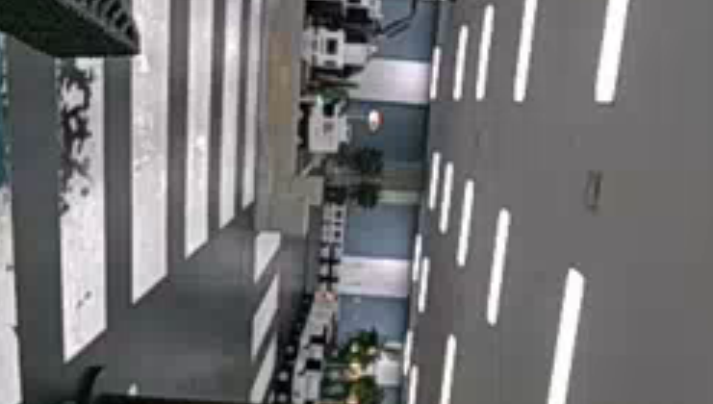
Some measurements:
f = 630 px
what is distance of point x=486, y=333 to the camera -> about 688.8 cm
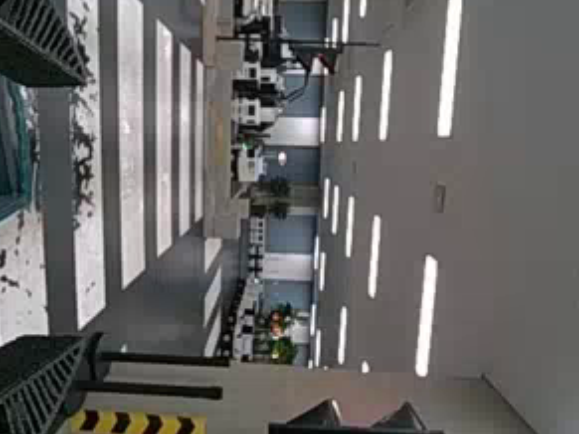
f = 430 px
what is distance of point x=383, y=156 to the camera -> about 650.7 cm
